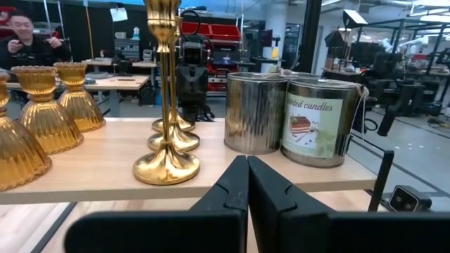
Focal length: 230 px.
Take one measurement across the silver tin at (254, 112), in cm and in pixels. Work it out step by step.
Physical size ≈ 7.1 cm
Opposite edges: (226, 112), (283, 114)
Size in pixels = √((283 - 226)² + (114 - 112)²) = 57 px
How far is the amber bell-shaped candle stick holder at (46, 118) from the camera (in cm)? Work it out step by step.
Physical size ≈ 9.5 cm
Opposite edges: (26, 67), (60, 151)
Size in pixels = √((60 - 26)² + (151 - 67)²) = 91 px
Distance = focal length · physical size / size in pixels = 230 · 9.5 / 91 = 24.0 cm
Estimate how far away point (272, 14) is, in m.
4.19
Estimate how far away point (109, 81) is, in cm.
242.1
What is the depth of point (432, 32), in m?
3.38
